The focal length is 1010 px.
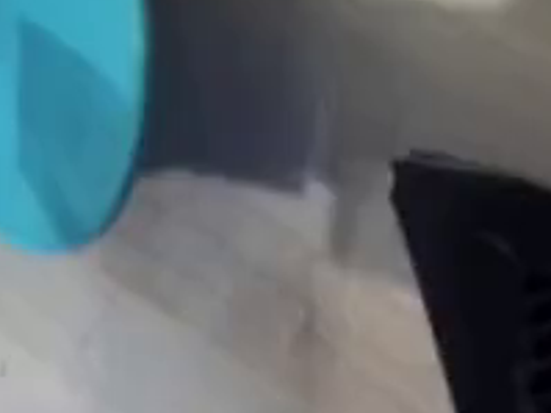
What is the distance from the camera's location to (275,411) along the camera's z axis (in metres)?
0.282

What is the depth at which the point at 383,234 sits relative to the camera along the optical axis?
242mm

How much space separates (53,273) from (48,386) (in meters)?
0.044

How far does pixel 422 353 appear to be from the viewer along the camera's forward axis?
0.835 ft

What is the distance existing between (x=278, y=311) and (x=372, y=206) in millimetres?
44

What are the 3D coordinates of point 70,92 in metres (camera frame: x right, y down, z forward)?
(-0.044, -0.024, 0.213)

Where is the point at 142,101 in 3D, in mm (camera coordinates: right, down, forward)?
(-26, -20, 195)

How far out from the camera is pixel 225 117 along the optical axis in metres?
0.243

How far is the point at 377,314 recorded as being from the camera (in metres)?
0.254

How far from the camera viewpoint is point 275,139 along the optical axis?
241 mm

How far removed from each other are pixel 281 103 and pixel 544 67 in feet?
0.193

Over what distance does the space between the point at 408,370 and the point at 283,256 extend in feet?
0.133

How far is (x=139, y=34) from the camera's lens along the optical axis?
0.620ft

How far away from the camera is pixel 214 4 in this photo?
22.9cm

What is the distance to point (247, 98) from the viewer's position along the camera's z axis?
23.8 centimetres

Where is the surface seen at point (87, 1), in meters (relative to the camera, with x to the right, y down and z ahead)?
(-0.038, -0.042, 0.200)
